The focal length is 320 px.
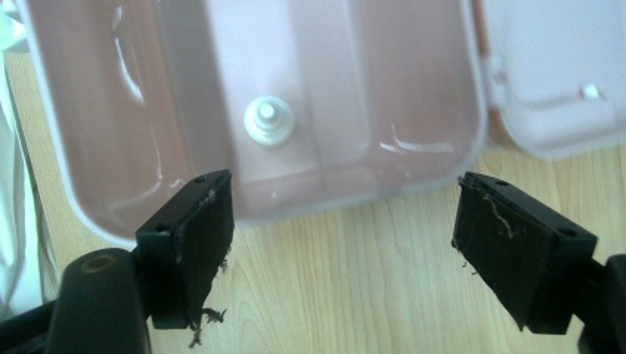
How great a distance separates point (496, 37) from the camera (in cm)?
25.0

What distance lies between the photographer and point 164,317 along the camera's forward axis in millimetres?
69

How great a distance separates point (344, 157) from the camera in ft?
0.81

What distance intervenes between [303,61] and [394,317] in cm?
21.8

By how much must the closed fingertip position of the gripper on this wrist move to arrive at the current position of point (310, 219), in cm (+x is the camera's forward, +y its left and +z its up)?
(13.8, 1.0, -2.6)

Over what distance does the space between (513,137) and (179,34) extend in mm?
271

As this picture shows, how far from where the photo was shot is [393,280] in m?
0.26

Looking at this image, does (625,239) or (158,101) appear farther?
(625,239)

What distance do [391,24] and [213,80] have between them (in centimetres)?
13.4

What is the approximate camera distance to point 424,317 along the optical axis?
0.27 metres

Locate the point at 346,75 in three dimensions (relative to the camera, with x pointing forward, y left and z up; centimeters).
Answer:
(24.2, -2.6, 7.6)

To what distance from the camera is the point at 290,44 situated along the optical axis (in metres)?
0.24

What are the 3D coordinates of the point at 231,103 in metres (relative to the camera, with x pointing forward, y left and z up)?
(0.236, 0.060, 0.054)

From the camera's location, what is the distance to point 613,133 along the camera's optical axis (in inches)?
10.70

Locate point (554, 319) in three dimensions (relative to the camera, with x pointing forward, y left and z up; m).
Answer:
(0.071, -0.054, -0.032)

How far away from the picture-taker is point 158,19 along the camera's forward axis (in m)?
0.23

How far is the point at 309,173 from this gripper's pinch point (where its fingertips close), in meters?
0.13

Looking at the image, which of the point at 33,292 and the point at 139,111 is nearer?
the point at 139,111

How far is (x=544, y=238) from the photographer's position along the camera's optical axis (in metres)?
0.07

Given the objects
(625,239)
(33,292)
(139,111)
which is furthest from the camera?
(625,239)

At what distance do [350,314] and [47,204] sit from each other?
242 millimetres

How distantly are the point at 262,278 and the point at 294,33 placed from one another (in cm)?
18.7

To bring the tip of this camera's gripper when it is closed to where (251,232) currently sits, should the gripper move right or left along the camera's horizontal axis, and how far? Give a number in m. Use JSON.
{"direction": "left", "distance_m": 0.055}

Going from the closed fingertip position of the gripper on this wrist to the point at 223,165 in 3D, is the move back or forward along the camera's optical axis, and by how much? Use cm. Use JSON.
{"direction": "forward", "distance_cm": 12.7}

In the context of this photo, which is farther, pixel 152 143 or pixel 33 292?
pixel 33 292

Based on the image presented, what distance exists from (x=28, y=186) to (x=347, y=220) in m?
0.24

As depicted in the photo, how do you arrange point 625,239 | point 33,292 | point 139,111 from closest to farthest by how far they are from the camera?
point 139,111 < point 33,292 < point 625,239
